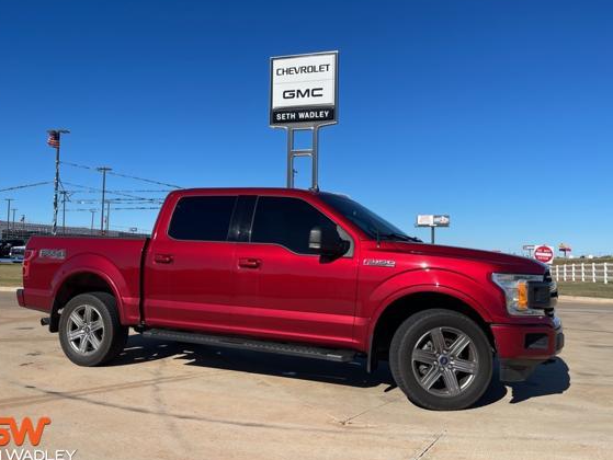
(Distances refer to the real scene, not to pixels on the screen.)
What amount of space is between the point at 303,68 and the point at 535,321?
11.8 metres

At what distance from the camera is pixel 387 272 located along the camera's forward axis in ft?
17.0

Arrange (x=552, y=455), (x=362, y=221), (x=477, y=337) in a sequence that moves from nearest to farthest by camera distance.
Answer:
(x=552, y=455) < (x=477, y=337) < (x=362, y=221)

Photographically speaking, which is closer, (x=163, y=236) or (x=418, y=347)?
(x=418, y=347)

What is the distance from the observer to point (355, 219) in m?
5.81

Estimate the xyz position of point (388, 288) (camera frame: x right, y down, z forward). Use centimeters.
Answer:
(75, 53, 515)

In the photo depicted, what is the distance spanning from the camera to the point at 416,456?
13.0ft

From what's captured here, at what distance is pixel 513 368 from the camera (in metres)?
4.92

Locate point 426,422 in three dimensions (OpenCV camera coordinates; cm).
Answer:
(100, 162, 476)

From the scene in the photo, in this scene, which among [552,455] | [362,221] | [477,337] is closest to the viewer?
[552,455]

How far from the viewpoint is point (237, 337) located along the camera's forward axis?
590 centimetres

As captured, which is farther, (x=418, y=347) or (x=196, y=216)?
(x=196, y=216)

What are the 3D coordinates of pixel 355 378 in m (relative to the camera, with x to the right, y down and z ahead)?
(0.55, 1.67, 6.35)

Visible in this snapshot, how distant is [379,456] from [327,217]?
8.04ft

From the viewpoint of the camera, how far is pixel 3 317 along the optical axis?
442 inches

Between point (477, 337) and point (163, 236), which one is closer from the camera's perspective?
point (477, 337)

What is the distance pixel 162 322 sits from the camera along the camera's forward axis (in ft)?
20.5

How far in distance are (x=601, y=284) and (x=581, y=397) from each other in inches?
1140

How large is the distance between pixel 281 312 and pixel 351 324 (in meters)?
0.73

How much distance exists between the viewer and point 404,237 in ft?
20.3

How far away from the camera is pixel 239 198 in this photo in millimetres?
6249

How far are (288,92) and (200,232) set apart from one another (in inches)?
393

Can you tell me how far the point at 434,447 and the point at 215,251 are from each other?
300 cm
